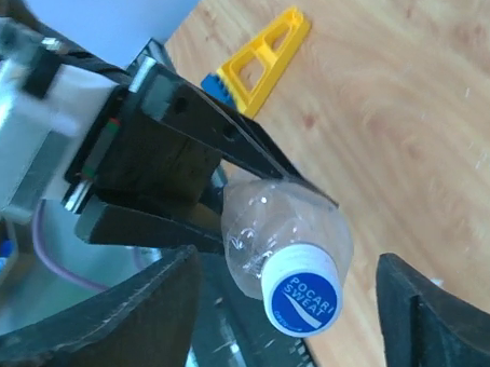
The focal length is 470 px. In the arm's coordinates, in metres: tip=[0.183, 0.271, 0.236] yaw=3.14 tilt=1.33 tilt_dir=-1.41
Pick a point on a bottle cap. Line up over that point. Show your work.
Bottle cap: at (301, 287)
Spot straight below the gripper: (331, 273)
Error right in the image ≈ -0.010 m
Error up in the image ≈ -0.004 m
Image right, in the arm's axes = (cos(yaw), sin(yaw)) = (cos(3.14), sin(3.14)) = (-1.000, 0.002)
Image up, in the arm's axes = (-sin(yaw), cos(yaw)) = (-0.002, -1.000)
Move = error right * image right + error up * image up = -0.010 * (-1.000, 0.002) + (-0.004) * (-0.002, -1.000) = (0.010, 0.004) m
New position = tip + move = (0.183, 0.271) + (0.010, 0.004) = (0.193, 0.275) m
Distance to move = sqrt(0.010^2 + 0.004^2) = 0.011 m
Lined up before moving (within 0.02 m)? 0.011 < 0.02, so yes
